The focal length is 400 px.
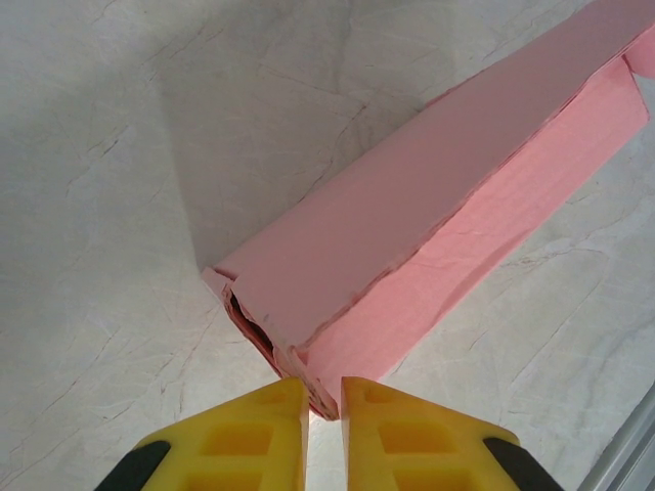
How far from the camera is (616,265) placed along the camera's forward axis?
10.89 inches

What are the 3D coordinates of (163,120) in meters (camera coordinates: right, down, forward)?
(-0.072, -0.058, 0.182)

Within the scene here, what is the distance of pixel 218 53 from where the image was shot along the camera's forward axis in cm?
19.1

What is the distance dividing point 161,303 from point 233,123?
9.1 centimetres

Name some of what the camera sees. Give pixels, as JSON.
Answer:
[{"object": "box", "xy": [431, 194]}]

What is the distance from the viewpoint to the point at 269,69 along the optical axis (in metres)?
0.20

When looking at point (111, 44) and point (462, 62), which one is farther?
point (462, 62)

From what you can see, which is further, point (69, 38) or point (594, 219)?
point (594, 219)

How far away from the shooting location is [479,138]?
10.7cm

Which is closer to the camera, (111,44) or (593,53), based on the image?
(593,53)

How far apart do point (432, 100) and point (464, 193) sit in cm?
15.7

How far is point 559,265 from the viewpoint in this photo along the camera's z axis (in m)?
0.26

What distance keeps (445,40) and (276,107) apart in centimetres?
11.3

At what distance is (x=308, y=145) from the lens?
0.672ft

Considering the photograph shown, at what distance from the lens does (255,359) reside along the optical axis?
19.4 centimetres

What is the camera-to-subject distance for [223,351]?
7.44 inches

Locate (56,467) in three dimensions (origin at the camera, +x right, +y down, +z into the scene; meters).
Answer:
(-0.110, 0.092, 0.166)

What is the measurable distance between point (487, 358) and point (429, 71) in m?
0.17
